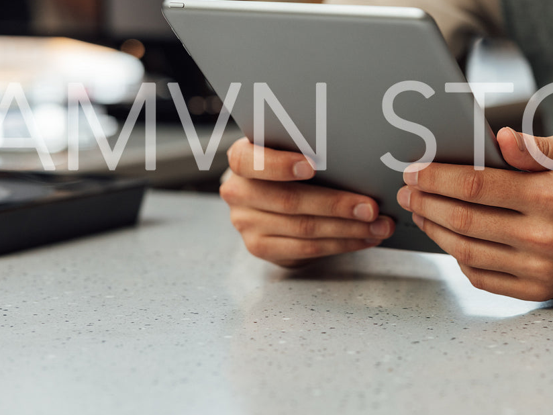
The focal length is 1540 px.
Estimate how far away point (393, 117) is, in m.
0.971
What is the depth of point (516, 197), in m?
0.981
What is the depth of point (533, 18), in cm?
143.3
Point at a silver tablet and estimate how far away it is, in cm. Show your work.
Location: (342, 92)
Endpoints: (163, 4), (505, 165)
Size in pixels = sqrt((505 - 163)^2 + (165 - 4)^2) = 378 px
Actual size ≈ 24.0 cm
Depth = focal length * actual size / size in pixels = 1540 * 24.0 / 378 = 97.8 cm
